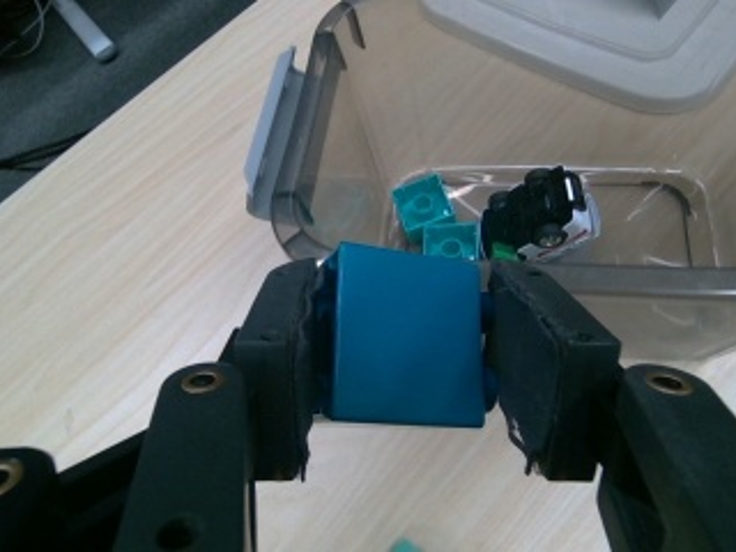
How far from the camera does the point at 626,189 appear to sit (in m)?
0.318

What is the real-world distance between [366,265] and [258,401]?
36mm

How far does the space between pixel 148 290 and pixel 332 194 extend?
183 mm

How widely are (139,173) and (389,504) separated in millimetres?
318

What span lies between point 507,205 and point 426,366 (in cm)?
21.3

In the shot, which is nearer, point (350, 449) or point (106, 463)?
point (106, 463)

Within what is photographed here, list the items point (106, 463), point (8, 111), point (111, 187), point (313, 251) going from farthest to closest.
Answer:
point (8, 111) → point (111, 187) → point (313, 251) → point (106, 463)

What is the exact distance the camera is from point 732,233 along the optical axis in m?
0.294

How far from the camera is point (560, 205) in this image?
0.262 meters

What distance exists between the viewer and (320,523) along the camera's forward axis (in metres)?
0.266

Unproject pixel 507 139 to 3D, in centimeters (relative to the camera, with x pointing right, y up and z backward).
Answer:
(9.8, 9.6, -35.2)

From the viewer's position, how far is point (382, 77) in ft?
0.926

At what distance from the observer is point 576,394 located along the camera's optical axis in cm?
7.5

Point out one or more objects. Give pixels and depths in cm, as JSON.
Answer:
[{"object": "bin", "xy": [677, 281], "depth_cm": 15.8}, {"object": "blue block", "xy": [403, 339], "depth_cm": 9.7}, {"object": "small toy car", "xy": [546, 212], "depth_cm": 26.7}]

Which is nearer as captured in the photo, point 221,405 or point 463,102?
point 221,405

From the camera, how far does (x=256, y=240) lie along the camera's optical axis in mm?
354

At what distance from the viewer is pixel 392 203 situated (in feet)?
1.116

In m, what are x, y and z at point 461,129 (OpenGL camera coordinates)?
(0.067, 0.106, -0.362)
